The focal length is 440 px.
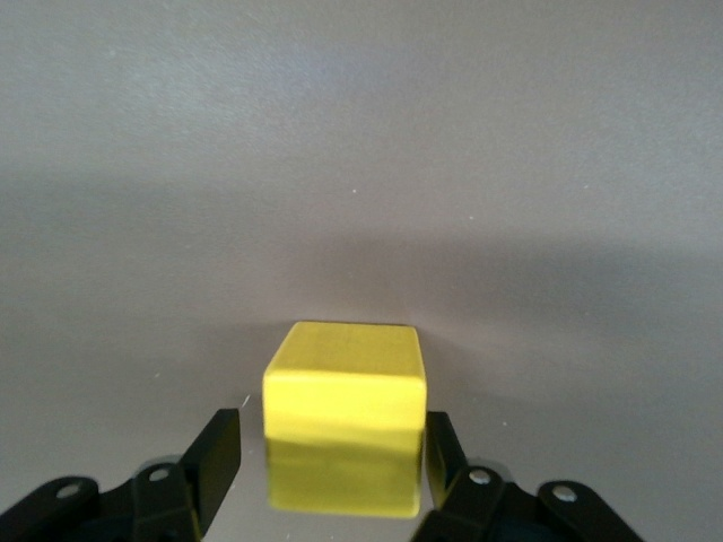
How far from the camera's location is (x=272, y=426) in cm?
13.2

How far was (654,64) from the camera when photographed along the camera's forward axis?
15.2 cm

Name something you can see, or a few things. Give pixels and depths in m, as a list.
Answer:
- block (345, 390): 0.128 m

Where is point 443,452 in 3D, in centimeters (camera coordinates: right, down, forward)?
(2.3, 5.2, 12.5)

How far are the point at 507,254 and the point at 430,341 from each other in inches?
1.81

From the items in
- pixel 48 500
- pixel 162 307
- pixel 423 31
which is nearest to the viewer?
pixel 48 500

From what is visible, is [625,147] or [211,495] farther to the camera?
[625,147]

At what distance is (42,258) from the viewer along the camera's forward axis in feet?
0.579

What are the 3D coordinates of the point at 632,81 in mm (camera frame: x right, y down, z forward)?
(95, -68, 154)

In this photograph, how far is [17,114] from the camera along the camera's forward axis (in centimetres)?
16.5

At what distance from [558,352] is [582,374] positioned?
0.014 metres

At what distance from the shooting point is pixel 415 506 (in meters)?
0.136

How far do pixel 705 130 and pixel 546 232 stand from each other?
65mm

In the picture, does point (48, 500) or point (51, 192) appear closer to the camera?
point (48, 500)

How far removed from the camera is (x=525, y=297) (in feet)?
0.564

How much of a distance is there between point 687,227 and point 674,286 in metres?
0.023

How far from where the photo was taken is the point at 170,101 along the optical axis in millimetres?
161

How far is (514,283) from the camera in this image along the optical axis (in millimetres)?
171
